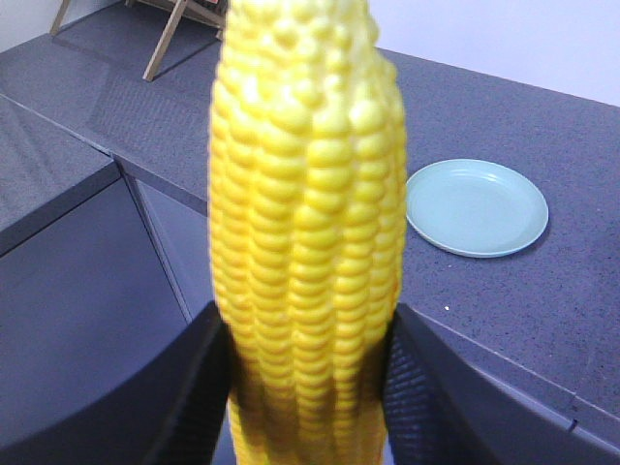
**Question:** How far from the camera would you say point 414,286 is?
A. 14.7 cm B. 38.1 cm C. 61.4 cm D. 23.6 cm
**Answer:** C. 61.4 cm

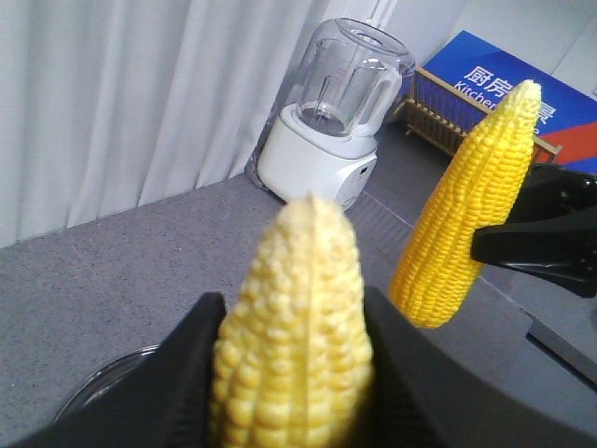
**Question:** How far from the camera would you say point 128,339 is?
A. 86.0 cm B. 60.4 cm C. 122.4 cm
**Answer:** B. 60.4 cm

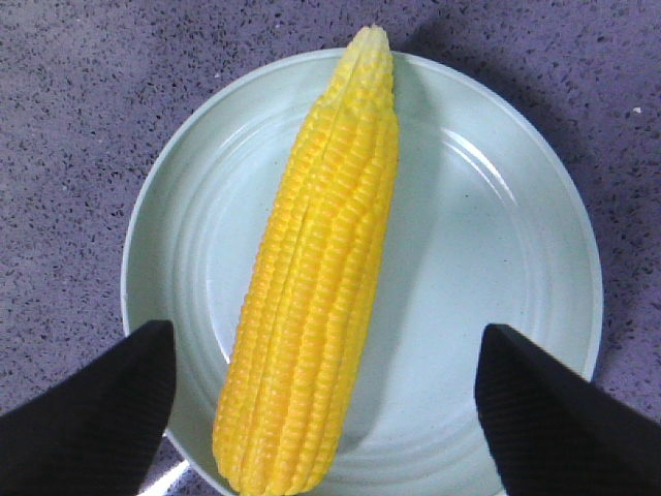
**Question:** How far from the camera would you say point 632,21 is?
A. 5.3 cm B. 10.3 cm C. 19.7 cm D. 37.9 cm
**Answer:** C. 19.7 cm

